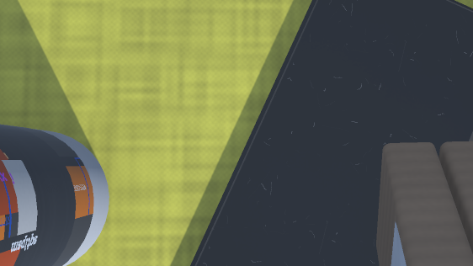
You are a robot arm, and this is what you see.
How far left or right of the fingertips is the phone at [330, 142]?
left: 13 millimeters

What lateral offset separates point [192, 146] from the gripper's fingertips?
left: 60 millimeters

how much to nudge the hand left or right for point [458, 17]
right: 31 millimeters

How much reach is still needed along the approach axis to get level with the phone at [330, 142]?
72 millimeters

Give the along-axis distance from the fingertip plane to point [458, 17].
100 millimeters

So how far away from us is point [192, 146] in this picture?
179 millimeters

